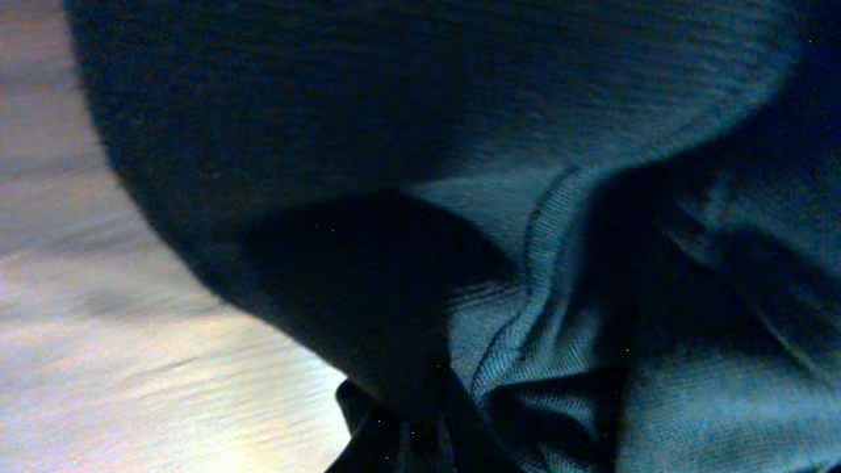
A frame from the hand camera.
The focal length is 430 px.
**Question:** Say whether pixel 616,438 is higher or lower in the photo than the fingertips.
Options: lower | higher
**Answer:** lower

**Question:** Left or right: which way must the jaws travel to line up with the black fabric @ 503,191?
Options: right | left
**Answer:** right

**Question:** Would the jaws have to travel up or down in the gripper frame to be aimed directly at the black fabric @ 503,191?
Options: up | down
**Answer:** up

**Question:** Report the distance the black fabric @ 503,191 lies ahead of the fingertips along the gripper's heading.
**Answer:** 0.9 centimeters

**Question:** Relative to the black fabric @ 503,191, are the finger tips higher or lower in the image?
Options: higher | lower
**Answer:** lower

